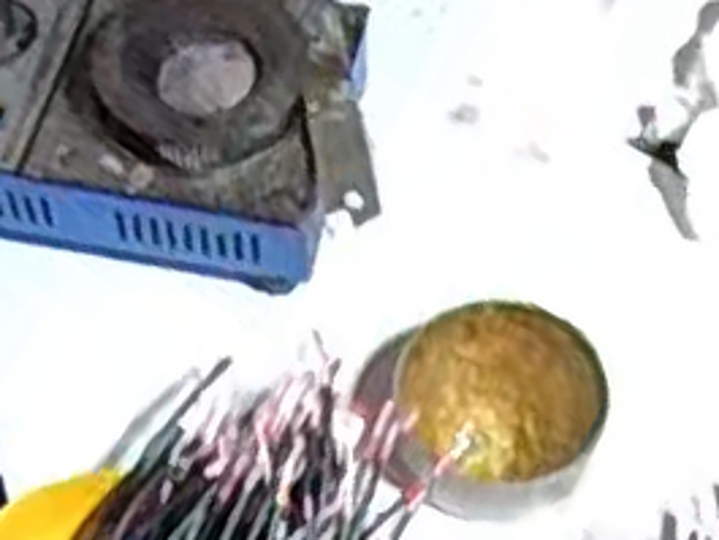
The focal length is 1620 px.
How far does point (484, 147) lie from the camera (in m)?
0.570

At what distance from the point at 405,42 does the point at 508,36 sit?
1.53 inches

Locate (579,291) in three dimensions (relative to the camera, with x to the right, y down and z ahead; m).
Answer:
(0.072, 0.007, 0.537)

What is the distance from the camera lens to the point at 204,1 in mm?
561

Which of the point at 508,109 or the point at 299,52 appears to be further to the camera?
the point at 508,109

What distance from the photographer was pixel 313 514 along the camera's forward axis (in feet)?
1.467

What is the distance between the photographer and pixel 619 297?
21.14 inches

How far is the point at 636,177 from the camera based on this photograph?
562 mm

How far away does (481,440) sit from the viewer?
1.653ft

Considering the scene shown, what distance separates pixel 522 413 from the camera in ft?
1.645

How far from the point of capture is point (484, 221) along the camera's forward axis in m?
0.550

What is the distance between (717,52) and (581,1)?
59 millimetres

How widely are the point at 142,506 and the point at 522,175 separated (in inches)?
7.40

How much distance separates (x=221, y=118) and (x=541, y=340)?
12.2cm

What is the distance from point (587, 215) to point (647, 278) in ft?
0.102

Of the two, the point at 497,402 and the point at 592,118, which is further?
the point at 592,118

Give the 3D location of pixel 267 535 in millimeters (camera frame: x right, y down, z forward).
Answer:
(-25, 73, 447)

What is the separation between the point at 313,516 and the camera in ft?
1.462

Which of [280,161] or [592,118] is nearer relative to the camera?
[280,161]

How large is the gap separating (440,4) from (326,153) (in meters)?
0.126

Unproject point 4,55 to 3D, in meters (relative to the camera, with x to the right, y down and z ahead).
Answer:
(-0.121, -0.073, 0.545)
